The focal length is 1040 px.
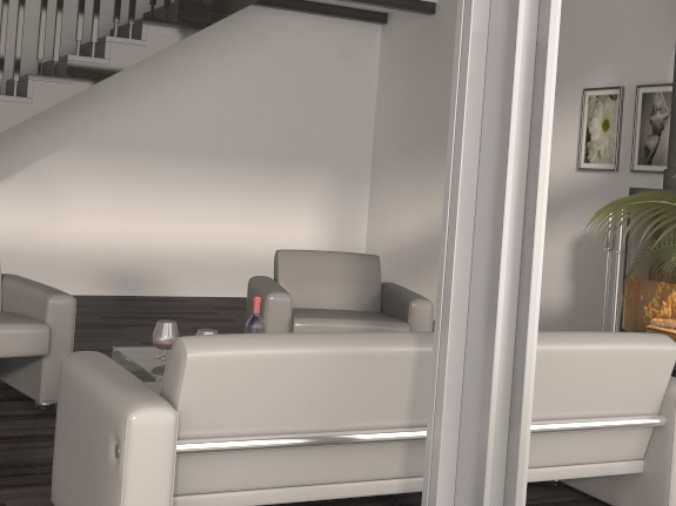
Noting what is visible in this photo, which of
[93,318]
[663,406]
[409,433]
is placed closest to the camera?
[409,433]

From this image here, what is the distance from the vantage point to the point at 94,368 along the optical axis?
127 inches

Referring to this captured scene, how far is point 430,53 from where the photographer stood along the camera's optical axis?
30.1 ft

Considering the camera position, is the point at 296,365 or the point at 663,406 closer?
the point at 296,365

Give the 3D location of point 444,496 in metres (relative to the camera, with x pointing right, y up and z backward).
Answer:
(0.28, -0.63, -2.77)

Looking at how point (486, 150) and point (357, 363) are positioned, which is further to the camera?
point (357, 363)

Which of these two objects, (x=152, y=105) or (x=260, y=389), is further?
(x=152, y=105)

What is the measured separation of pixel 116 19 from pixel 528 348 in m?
6.00

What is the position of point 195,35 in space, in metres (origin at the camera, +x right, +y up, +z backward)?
(-1.27, 1.94, -9.20)

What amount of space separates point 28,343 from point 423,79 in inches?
213

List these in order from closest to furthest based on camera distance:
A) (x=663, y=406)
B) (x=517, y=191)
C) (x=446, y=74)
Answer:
(x=517, y=191) < (x=663, y=406) < (x=446, y=74)

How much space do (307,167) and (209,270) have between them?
134 centimetres

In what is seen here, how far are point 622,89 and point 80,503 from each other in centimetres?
500

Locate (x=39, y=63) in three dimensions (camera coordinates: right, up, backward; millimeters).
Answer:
(-2223, 1409, -7687)

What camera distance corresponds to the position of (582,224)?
7.32 meters

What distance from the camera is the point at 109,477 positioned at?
2872mm

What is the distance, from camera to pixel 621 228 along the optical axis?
644 cm

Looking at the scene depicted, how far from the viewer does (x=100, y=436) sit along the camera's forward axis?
2.97 meters

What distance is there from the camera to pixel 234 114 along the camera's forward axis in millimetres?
9439

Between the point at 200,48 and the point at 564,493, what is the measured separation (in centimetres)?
614

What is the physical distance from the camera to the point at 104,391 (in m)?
3.01

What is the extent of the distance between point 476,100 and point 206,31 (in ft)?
22.6

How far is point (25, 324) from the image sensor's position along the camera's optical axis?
4754mm
